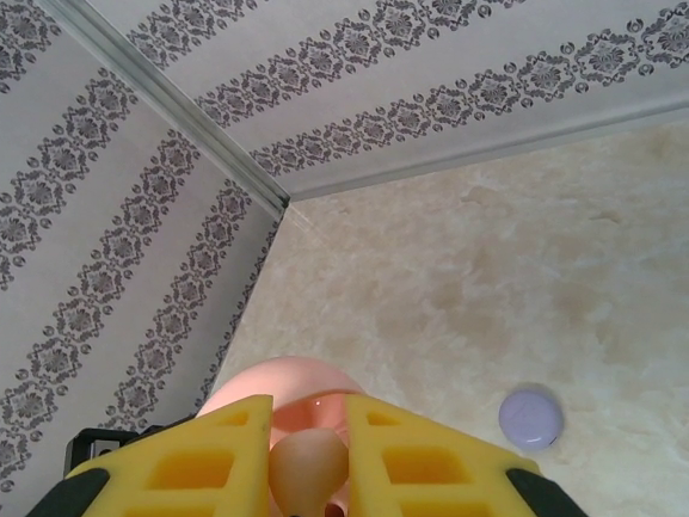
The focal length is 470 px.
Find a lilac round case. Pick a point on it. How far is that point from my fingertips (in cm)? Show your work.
Where the fingertips would meet: at (310, 418), depth ≈ 9.3 cm
Lilac round case: at (533, 414), depth ≈ 39.1 cm
Forward = object depth − fingertip depth = 39.1 − 9.3 = 29.8 cm
Right of the fingertips ≈ 18.9 cm
Down from the fingertips ≈ 11.0 cm
Total distance = √(forward² + right² + down²) = √(29.8² + 18.9² + 11.0²) = 37.0 cm
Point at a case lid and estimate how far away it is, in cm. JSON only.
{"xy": [283, 380], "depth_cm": 10.1}
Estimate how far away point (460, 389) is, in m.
0.46
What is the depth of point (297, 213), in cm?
83.1
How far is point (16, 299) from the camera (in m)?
0.59
